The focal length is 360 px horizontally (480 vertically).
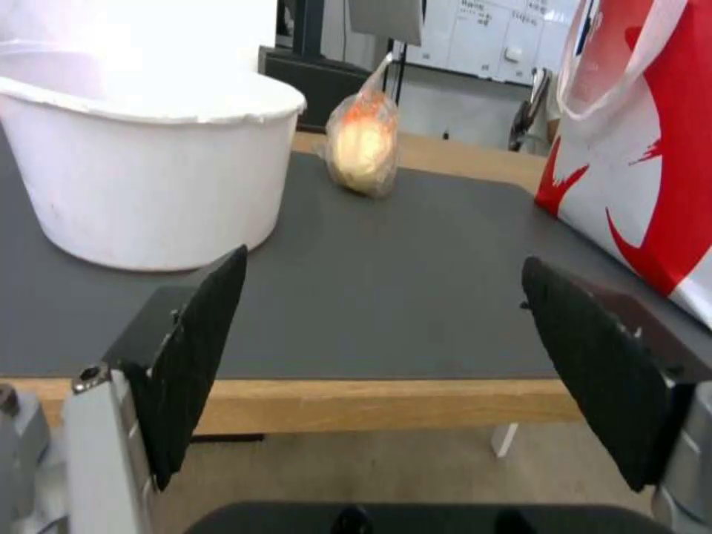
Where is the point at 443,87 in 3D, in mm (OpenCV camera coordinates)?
(781, -1194, 3158)

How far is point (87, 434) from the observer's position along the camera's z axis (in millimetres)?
66

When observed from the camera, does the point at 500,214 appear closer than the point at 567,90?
No

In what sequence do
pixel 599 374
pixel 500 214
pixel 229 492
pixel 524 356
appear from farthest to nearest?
pixel 229 492
pixel 500 214
pixel 524 356
pixel 599 374

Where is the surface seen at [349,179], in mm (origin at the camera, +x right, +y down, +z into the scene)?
(-7, -84, 453)

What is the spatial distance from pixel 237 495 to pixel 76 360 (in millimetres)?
996

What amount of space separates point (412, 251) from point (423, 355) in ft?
0.42

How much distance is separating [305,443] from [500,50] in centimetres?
284.3

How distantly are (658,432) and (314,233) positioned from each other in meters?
0.31

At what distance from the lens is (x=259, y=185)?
28.6cm

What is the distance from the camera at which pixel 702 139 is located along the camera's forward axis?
1.061 feet

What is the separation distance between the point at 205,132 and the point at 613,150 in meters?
0.43

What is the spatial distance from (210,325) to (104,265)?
21.9cm

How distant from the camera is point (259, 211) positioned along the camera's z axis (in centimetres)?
30.2

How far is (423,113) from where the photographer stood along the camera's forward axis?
321.2 cm

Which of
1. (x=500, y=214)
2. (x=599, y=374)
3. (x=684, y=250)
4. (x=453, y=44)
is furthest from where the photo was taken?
(x=453, y=44)

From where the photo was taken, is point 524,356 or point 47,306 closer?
point 47,306

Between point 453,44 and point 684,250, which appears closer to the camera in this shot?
point 684,250

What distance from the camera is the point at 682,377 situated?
7.4 cm

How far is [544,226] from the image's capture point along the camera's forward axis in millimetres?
493

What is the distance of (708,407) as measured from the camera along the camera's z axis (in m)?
0.07

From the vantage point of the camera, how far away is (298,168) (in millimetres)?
502

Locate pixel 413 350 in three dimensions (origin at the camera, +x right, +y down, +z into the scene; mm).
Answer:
(42, 44, 259)
